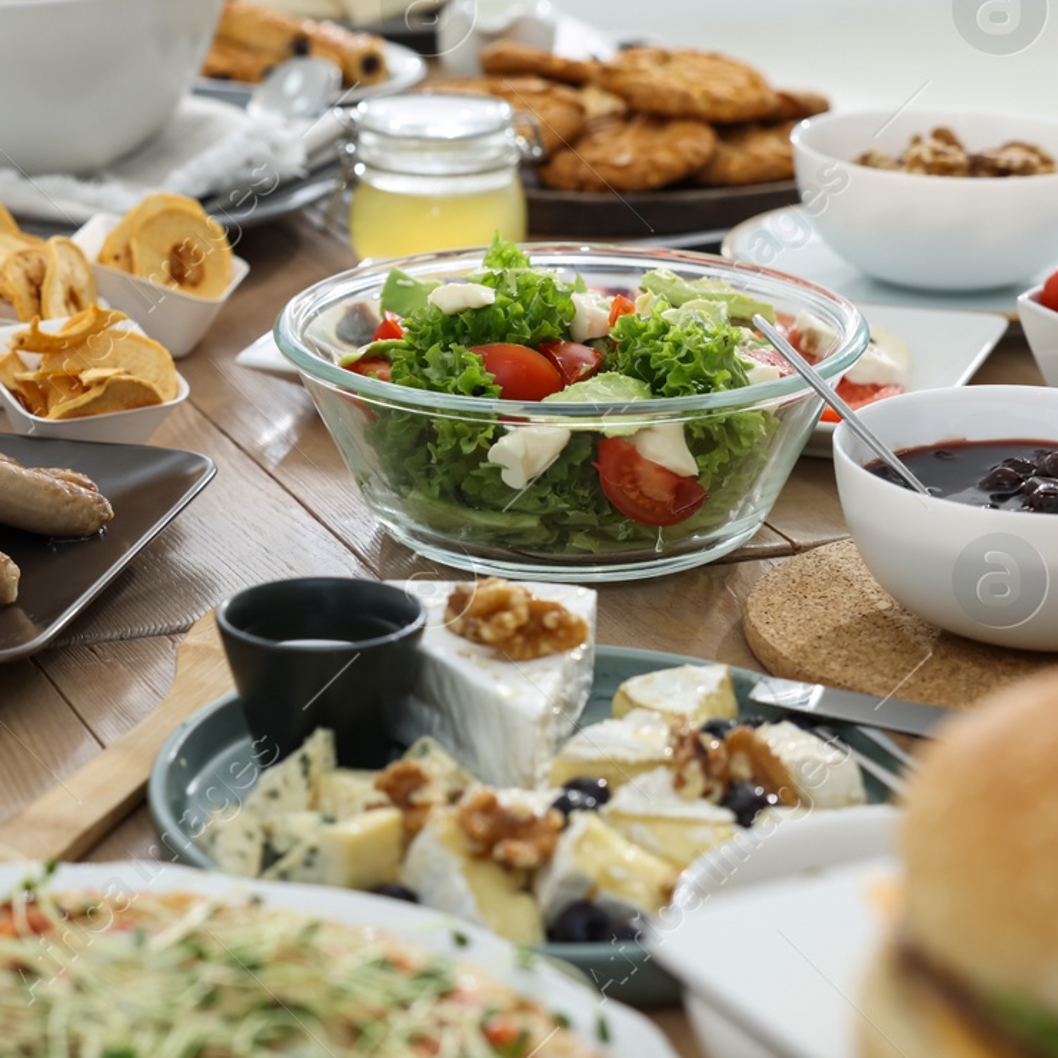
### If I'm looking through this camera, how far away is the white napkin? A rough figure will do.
Approximately 1.49 m.

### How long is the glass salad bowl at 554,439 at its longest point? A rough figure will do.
0.17 m.

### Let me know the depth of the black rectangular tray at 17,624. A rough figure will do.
Close to 1.10 m.

